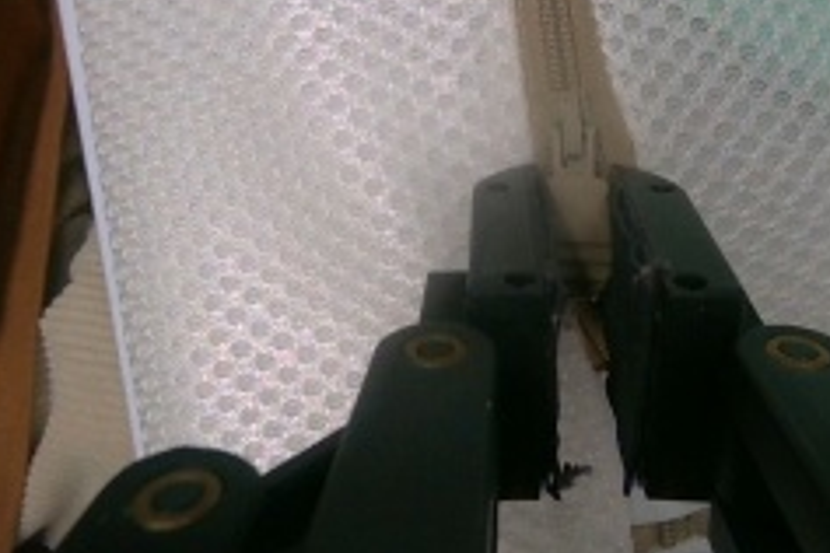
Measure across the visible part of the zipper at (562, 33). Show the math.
Actual size ≈ 1.2 cm
Edges: (518, 43), (597, 26)
Size in the image = √((597 − 518)² + (43 − 26)²) = 81 px
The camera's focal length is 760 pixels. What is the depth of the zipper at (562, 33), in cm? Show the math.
Depth = focal length × actual size ÷ size in the image = 760 × 1.2 ÷ 81 = 11.3 cm
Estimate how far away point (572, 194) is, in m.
0.103
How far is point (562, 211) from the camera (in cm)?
10.2
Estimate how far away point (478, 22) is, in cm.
11.3
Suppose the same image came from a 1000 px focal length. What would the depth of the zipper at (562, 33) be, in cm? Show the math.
Depth = focal length × actual size ÷ size in the image = 1000 × 1.2 ÷ 81 = 14.8 cm
